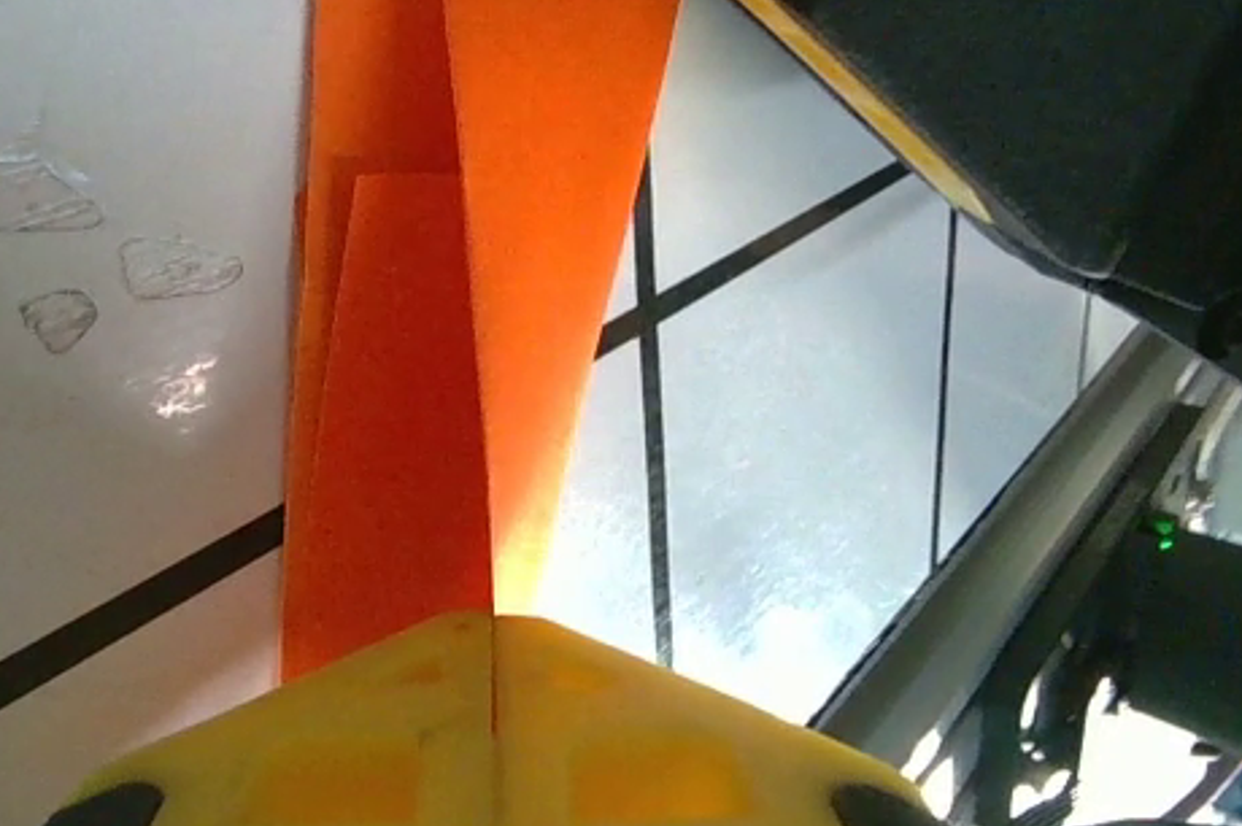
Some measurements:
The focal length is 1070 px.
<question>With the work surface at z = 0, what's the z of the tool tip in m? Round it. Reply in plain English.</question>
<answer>The tool tip's height over the work surface is 0.02m.</answer>
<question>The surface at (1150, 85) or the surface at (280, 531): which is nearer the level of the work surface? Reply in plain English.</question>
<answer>Of the surface at (1150, 85) and the surface at (280, 531), the surface at (280, 531) is lower.</answer>
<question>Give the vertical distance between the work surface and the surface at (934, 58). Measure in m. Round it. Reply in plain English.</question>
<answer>Relative to the work surface, the height of the surface at (934, 58) is 0.04m.</answer>
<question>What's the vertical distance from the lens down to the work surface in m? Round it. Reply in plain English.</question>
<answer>The lens's height over the work surface is 0.08m.</answer>
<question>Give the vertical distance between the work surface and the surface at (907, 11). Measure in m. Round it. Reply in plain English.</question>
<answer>Measured up from the work surface, the surface at (907, 11) is at 0.04m.</answer>
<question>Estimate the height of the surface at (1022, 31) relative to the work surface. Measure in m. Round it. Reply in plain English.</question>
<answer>The surface at (1022, 31) is 0.05m above the work surface.</answer>
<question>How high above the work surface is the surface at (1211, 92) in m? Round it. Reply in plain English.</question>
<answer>Relative to the work surface, the height of the surface at (1211, 92) is 0.06m.</answer>
